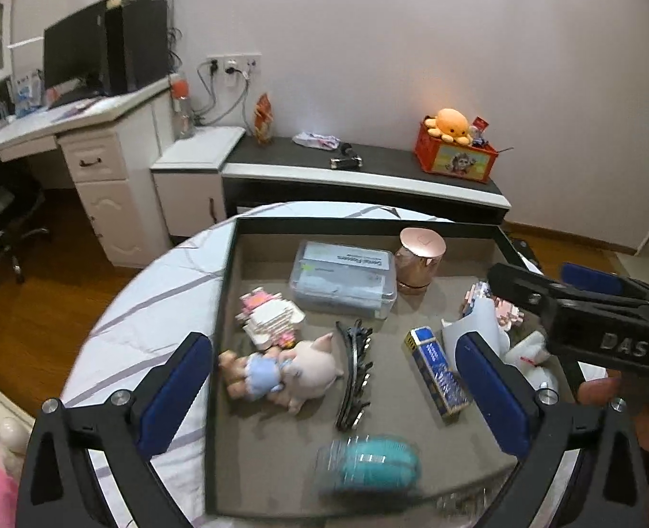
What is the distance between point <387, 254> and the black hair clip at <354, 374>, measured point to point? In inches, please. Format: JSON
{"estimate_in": 4.6}
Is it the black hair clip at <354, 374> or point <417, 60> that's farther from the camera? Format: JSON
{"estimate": "point <417, 60>"}
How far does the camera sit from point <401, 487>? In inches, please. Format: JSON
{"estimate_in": 4.9}
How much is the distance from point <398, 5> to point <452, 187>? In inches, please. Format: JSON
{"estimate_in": 31.5}
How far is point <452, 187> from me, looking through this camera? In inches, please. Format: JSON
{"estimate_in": 42.5}
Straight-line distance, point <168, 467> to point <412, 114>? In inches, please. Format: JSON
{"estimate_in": 54.9}
